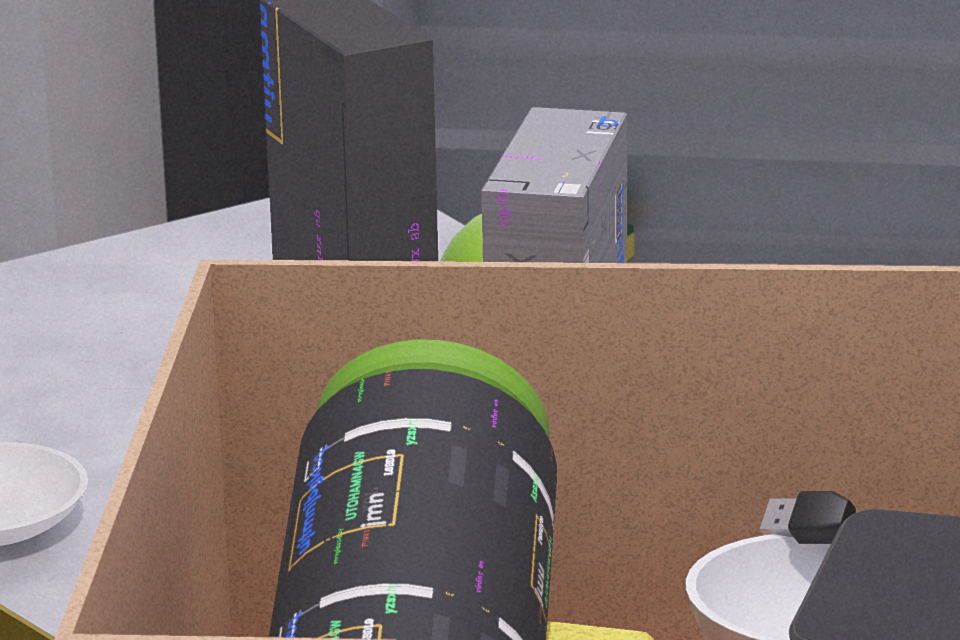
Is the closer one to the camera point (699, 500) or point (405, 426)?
point (405, 426)

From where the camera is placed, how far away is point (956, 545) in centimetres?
95.5

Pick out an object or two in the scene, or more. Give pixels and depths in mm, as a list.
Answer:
- jar [421,503]: 917 mm

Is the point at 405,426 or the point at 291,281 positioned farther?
the point at 291,281

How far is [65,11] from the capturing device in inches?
141.39

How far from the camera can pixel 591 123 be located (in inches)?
46.95

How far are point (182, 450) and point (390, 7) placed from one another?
5.713ft

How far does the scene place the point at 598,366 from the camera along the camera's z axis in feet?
3.53

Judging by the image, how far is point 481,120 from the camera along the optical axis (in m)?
2.75

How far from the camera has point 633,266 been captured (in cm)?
106.3

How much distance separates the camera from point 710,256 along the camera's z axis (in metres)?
2.91

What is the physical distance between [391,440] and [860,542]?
0.481ft

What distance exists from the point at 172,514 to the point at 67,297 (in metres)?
0.49

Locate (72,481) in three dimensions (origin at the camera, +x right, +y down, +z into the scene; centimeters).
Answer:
(-16.3, 6.5, 127.6)

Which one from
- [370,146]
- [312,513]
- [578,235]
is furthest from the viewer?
[370,146]

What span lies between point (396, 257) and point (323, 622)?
421mm

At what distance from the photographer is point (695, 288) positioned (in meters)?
1.06

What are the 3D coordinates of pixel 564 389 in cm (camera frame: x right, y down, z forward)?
(2.9, 2.4, 108.1)
